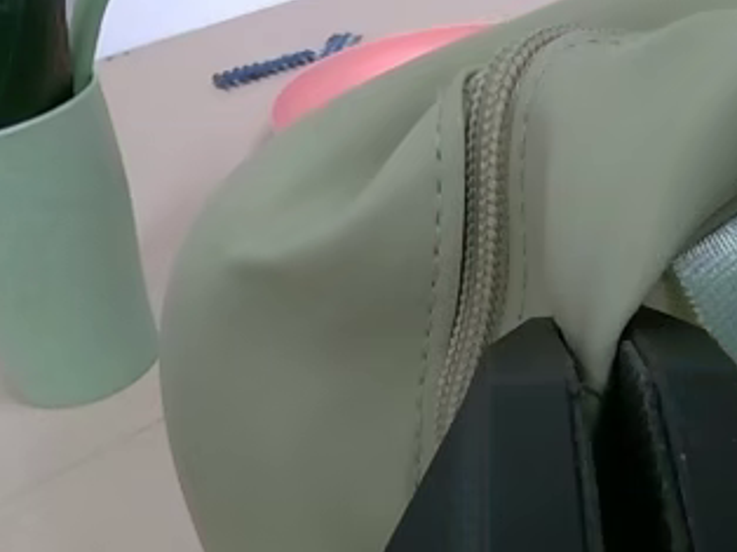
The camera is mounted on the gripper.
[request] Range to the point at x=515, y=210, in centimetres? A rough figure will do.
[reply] 11 cm.
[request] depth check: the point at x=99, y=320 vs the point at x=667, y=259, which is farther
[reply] The point at x=99, y=320.
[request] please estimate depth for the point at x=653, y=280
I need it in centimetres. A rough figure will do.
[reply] 9 cm.
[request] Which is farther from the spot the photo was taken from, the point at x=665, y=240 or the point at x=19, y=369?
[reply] The point at x=19, y=369.
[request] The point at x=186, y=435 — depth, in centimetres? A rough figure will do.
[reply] 14 cm.
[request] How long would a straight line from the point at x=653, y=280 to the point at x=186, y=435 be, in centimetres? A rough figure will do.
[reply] 8 cm.
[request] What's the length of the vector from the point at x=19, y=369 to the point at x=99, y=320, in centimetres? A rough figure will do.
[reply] 3 cm.
